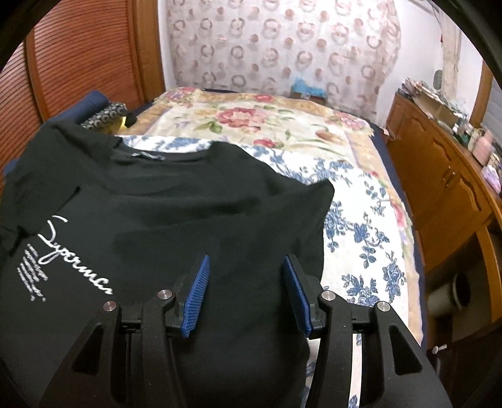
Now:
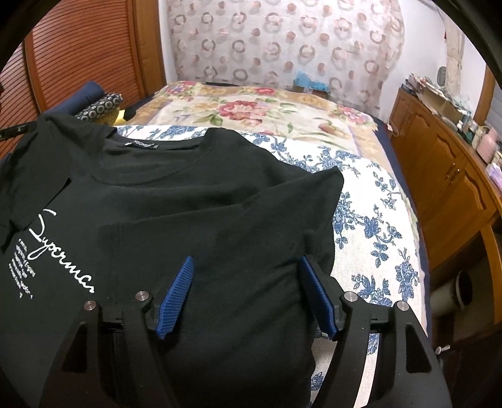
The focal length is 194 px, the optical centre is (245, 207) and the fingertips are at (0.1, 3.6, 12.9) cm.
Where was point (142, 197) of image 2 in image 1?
[153, 206]
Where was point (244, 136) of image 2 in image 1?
[245, 149]
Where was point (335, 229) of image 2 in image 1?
[327, 234]
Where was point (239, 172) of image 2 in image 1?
[241, 185]
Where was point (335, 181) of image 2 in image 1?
[326, 192]
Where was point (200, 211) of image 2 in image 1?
[208, 220]
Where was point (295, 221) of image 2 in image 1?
[293, 227]
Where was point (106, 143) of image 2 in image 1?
[114, 153]
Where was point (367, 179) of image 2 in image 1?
[359, 188]
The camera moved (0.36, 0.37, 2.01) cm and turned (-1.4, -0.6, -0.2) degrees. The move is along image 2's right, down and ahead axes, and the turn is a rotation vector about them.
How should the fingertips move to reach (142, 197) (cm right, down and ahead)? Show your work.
Same point in image 1: (153, 206)
Lens distortion: too large to triangulate
Depth ≈ 15.2 cm
Right of the camera ≈ -9.0 cm
Down from the camera ≈ -0.9 cm
From the fingertips = (right, down, depth) - fingertips = (-9.0, -0.9, 15.2) - (0.1, 3.6, 12.9) = (-9.1, -4.5, 2.3) cm
If I closed now, would that point be between the fingertips? no
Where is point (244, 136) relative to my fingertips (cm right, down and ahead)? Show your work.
Same point in image 1: (245, 149)
Lens distortion: small
Without the rotation = (245, 149) rotated by (1.4, 0.6, 0.2) degrees = (247, 144)
Parallax in y = 144 - 136 = 8 px, too small to triangulate
Depth ≈ 22.3 cm
Right of the camera ≈ -0.1 cm
Down from the camera ≈ -8.6 cm
From the fingertips = (right, down, depth) - fingertips = (-0.1, -8.6, 22.3) - (0.1, 3.6, 12.9) = (-0.2, -12.2, 9.4) cm
If I closed now, would that point be between the fingertips? no
